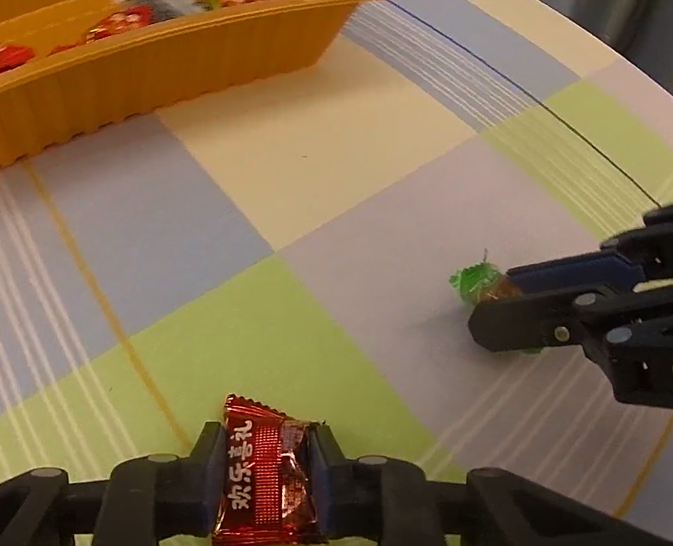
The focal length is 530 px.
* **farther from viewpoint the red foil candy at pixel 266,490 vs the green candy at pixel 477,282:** green candy
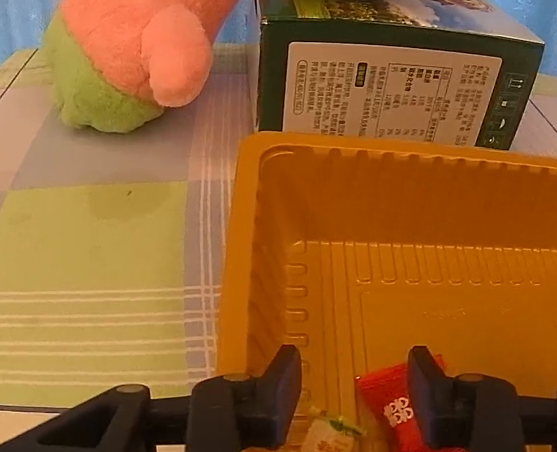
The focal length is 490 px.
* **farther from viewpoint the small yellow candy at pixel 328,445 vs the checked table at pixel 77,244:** checked table
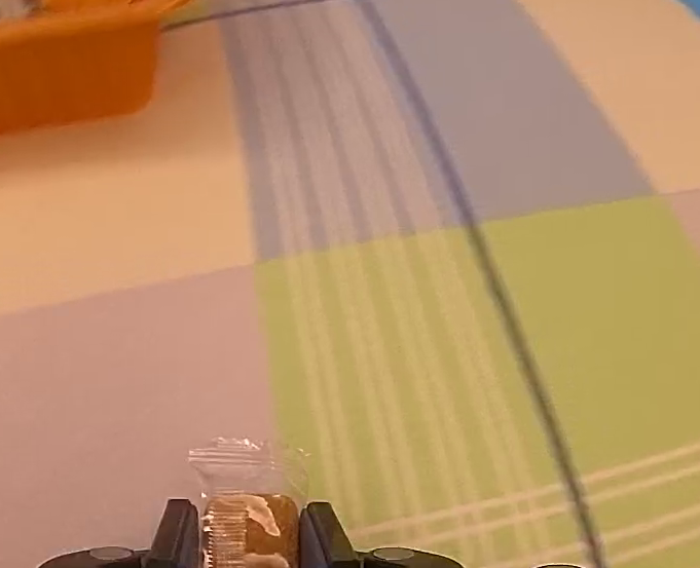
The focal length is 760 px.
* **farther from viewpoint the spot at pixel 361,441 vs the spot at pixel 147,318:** spot at pixel 147,318
